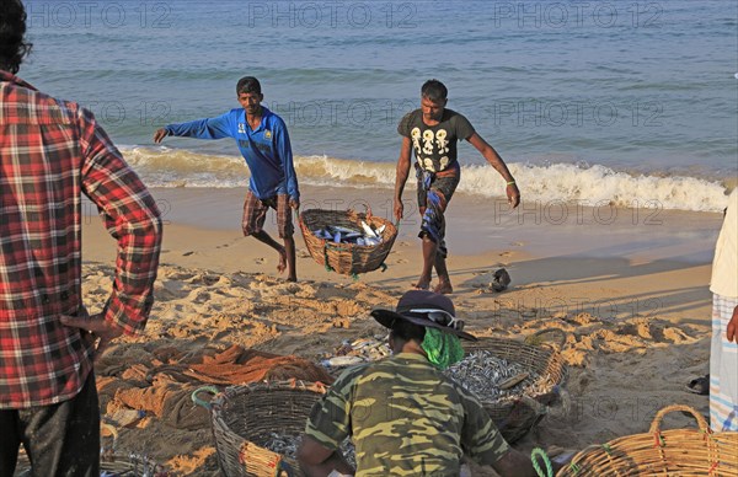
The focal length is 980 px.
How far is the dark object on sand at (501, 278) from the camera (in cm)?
913.3
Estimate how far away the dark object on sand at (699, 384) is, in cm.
632.8
